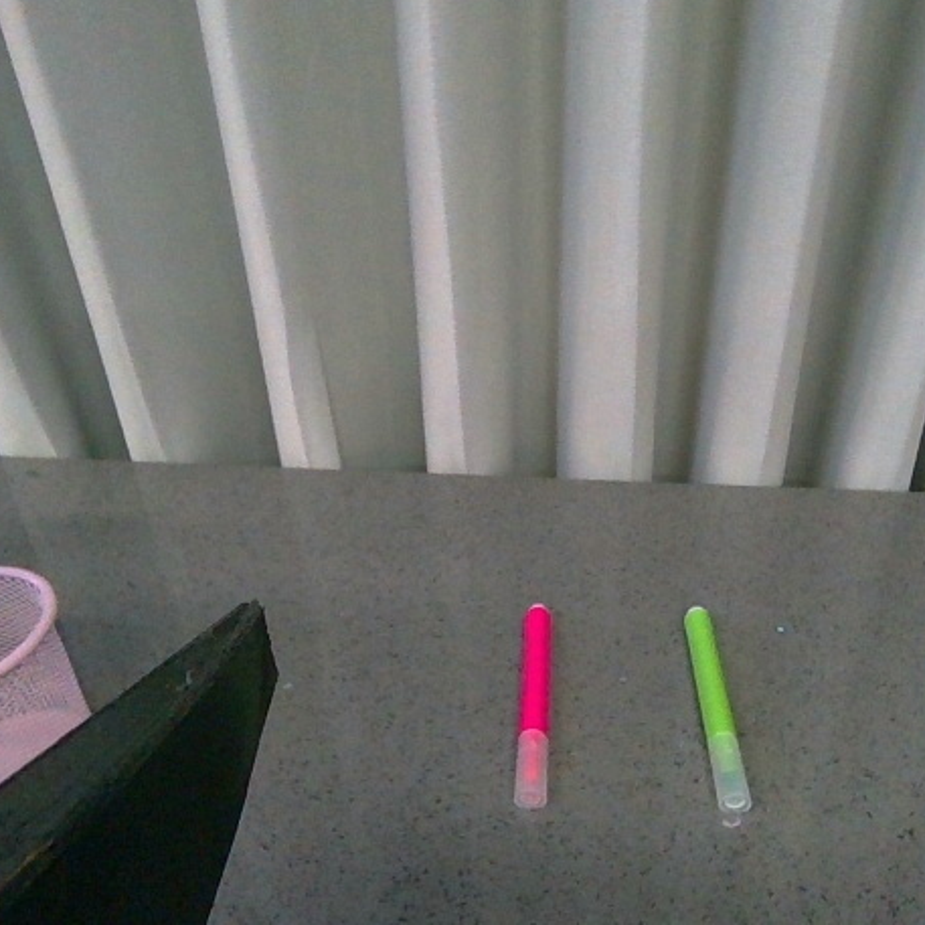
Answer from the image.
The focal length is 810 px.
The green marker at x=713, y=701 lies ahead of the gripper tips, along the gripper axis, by 9in.
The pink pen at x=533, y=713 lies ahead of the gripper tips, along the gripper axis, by 9in.
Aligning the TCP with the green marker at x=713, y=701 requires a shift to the right.
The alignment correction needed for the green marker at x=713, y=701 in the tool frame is 4in to the right and 10in down.
